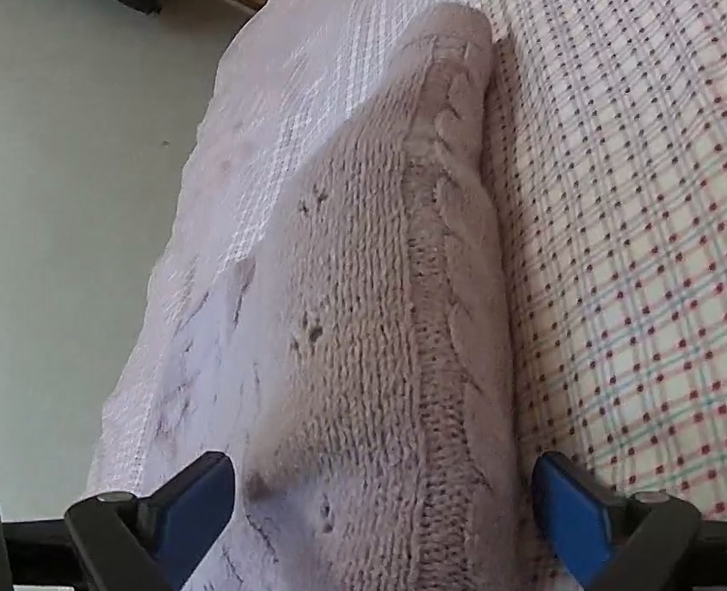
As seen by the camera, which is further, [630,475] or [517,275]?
[517,275]

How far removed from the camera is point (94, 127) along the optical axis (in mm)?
2444

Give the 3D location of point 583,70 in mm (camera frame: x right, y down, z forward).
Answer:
(77, -80, 207)

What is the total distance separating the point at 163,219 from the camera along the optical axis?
2.406m

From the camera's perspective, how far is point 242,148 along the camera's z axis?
75.1cm

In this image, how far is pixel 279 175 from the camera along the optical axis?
537mm

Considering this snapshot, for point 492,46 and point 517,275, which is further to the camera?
point 492,46

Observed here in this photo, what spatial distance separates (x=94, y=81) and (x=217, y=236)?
7.657 feet

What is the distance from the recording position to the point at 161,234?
2371 millimetres

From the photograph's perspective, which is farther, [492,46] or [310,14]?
[310,14]

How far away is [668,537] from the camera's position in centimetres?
7.6

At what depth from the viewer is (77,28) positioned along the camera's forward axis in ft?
8.781

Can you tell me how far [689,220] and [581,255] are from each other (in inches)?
1.49

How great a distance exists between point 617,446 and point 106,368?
6.775ft

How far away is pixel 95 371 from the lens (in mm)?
1961

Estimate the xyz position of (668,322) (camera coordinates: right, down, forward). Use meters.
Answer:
(0.073, 0.006, 0.142)

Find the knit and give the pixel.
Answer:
(409, 310)

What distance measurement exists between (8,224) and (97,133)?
1.993 feet
